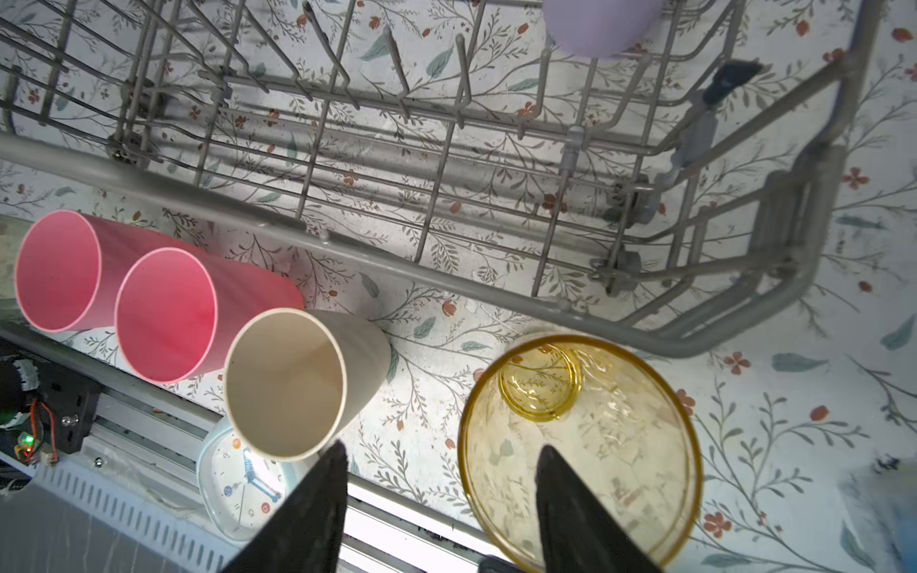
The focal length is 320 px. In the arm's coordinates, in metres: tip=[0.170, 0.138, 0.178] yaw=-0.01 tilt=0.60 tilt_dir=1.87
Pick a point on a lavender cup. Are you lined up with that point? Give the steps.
Lavender cup: pixel (601, 24)
Where the gripper would land if lowered vertically: (482, 368)
Error right in the picture ≈ 0.080 m
Error up in the picture ≈ 0.200 m
Picture right, in the arm's axes = (cos(yaw), sin(yaw)) = (cos(-0.01), sin(-0.01)) = (1.000, -0.010)
Picture up, in the arm's axes = (-sin(yaw), cos(yaw)) = (0.010, 1.000)
Move = error right × picture right + error up × picture up = 0.080 × (1.000, -0.010) + 0.200 × (0.010, 1.000) = (0.082, 0.199) m
Goal = tip + move = (0.170, 0.138) + (0.082, 0.199) = (0.252, 0.337) m
Distance to move = √(0.082² + 0.199²) = 0.215 m
Lined up (within 0.02 m)? 0.215 ≥ 0.02, so no
